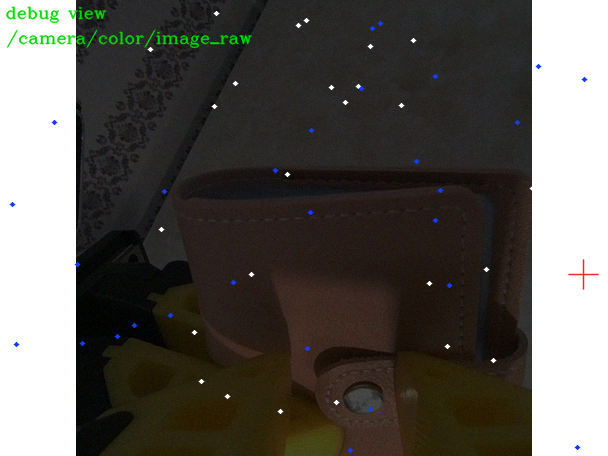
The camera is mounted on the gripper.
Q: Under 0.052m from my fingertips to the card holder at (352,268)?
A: Yes.
